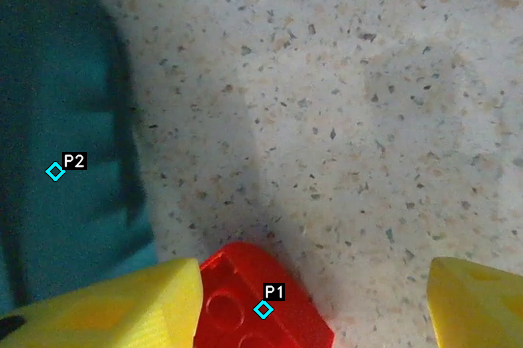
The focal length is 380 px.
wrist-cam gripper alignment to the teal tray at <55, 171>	left by 6 cm and up by 2 cm
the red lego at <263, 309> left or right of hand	left
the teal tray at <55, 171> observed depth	9 cm
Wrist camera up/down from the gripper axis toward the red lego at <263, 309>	down
